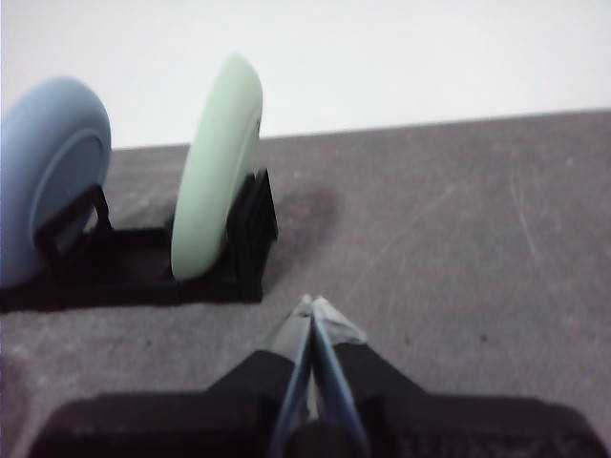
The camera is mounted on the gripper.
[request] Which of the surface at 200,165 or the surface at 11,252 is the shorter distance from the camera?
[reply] the surface at 200,165
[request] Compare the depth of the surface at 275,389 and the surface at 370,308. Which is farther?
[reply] the surface at 370,308
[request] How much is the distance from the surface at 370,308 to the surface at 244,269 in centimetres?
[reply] around 10.7 cm
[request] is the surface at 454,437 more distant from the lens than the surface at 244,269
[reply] no
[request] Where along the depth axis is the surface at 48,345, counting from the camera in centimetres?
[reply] around 34.8 cm
